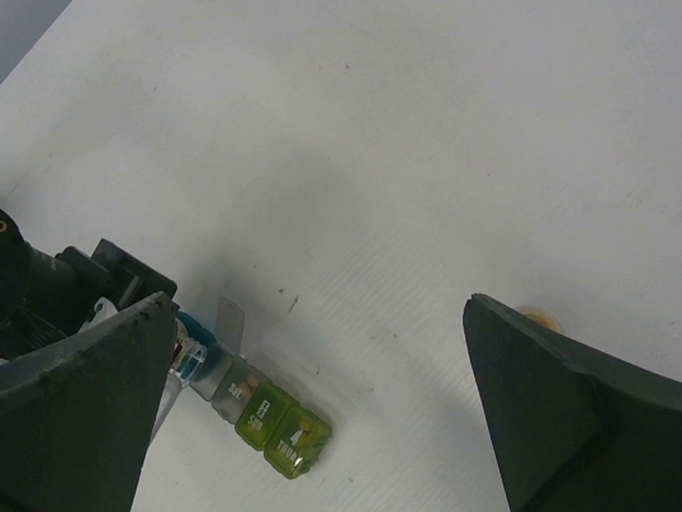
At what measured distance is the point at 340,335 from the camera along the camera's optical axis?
361 millimetres

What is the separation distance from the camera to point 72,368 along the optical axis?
0.088 meters

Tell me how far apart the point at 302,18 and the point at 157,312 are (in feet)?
1.406

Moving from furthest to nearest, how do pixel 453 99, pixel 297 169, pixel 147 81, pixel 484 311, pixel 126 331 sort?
pixel 147 81
pixel 297 169
pixel 453 99
pixel 484 311
pixel 126 331

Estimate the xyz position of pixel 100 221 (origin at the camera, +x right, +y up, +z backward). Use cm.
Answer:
(-25.1, 3.6, -50.5)

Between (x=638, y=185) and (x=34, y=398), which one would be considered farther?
(x=638, y=185)

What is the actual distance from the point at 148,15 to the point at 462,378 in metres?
0.558

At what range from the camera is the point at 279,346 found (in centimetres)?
37.8

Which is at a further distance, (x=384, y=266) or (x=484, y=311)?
(x=384, y=266)

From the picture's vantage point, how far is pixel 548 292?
1.031 feet

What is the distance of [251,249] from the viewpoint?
0.416 metres

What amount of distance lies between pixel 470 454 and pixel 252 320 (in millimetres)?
188

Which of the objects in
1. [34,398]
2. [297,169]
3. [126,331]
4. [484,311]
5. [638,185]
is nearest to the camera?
[34,398]

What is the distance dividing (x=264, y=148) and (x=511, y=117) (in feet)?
0.696

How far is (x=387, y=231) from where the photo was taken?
37.1cm

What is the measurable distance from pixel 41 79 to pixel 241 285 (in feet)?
1.588

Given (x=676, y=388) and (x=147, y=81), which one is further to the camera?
(x=147, y=81)

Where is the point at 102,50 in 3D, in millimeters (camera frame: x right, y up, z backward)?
(-305, 263, -609)

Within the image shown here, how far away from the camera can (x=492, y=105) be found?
36.9 cm

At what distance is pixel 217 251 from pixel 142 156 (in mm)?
163

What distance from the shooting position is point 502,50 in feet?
1.248

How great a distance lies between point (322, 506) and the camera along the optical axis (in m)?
0.328

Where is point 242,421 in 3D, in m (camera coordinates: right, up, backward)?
(-0.069, -0.116, -0.344)
